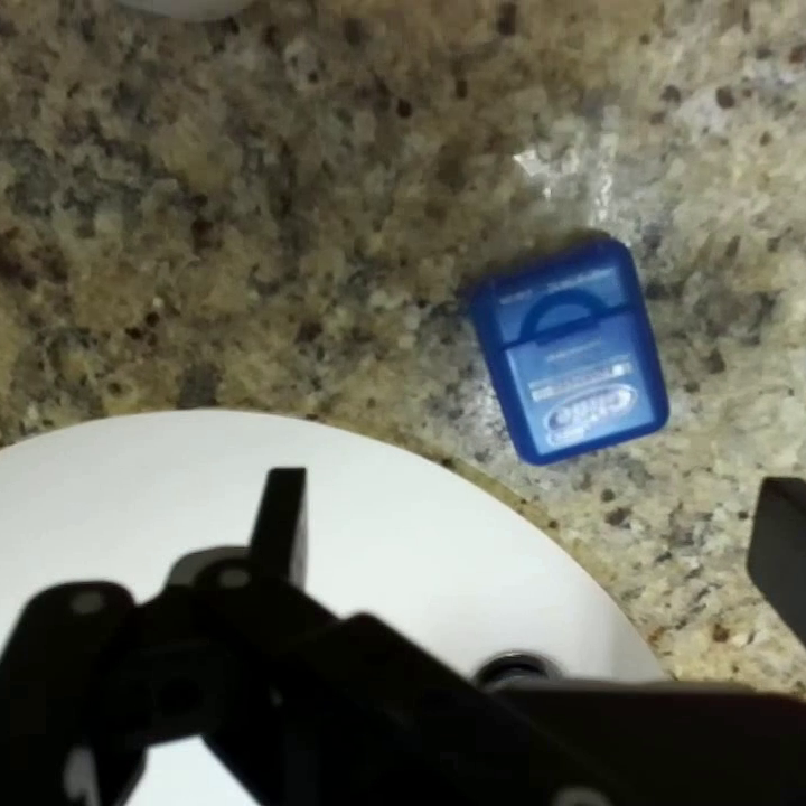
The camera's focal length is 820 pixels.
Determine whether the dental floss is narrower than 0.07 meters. yes
